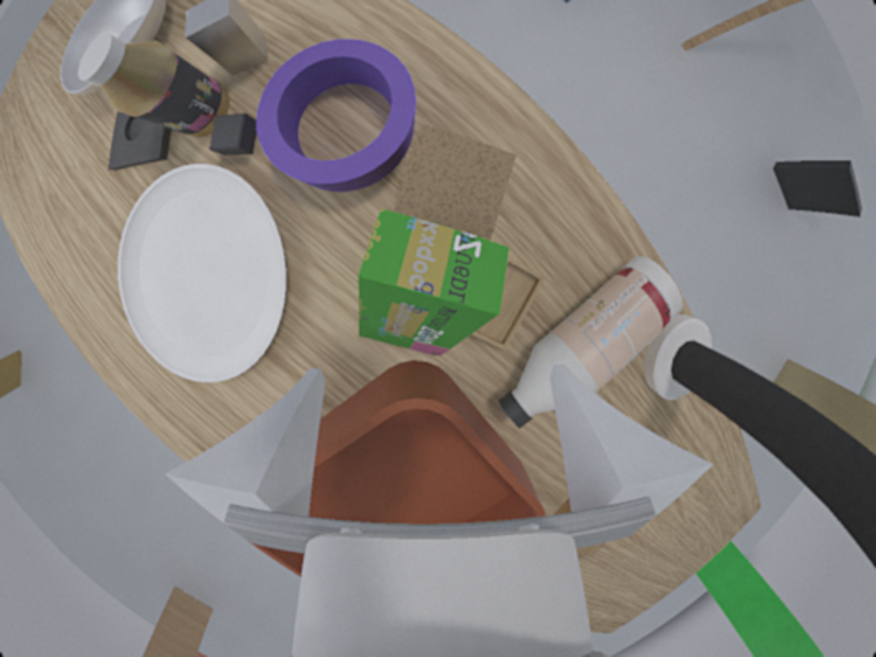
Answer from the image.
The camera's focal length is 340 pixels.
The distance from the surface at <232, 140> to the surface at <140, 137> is 122 mm.
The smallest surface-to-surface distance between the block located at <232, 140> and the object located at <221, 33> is 48 mm.
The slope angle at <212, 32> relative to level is 89 degrees.
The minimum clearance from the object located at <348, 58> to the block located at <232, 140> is 21 mm.
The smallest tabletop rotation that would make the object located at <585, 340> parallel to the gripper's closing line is 39 degrees.
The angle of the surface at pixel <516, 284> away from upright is 90 degrees.
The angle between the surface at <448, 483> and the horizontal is 0 degrees.
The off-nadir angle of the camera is 17 degrees.
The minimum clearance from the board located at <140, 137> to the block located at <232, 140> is 67 mm.
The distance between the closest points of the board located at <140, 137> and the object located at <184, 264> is 21 mm.
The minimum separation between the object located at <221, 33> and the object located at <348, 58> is 49 mm.
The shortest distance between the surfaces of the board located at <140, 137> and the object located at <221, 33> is 60 mm.
